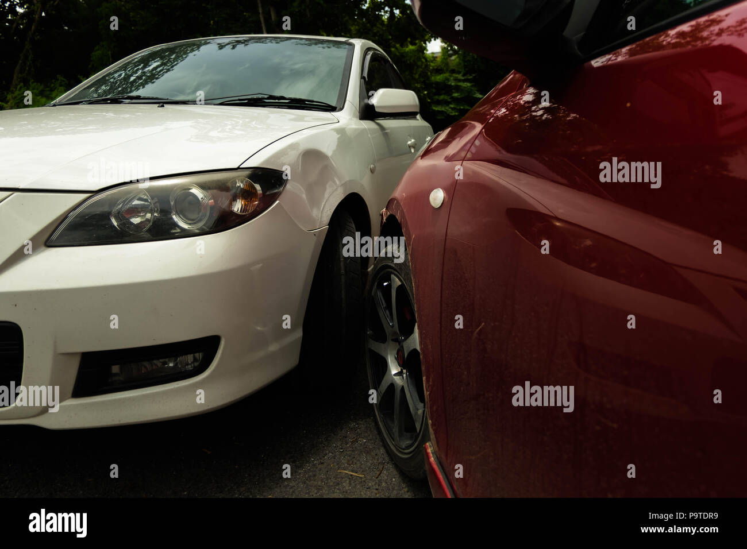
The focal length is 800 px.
From the camera's viewpoint, the closer of the headlight lens and the white car windshield is the headlight lens.
Measured along its longest side, the black tire at (x=393, y=363) is about 0.64 m.
The real-world length of the windshield wiper at (x=274, y=101) comes to approximately 0.46 m.
Between the windshield wiper at (x=274, y=101) and the black tire at (x=393, y=363), the lens is nearest to the black tire.
The length of the fog light is about 0.35 m.
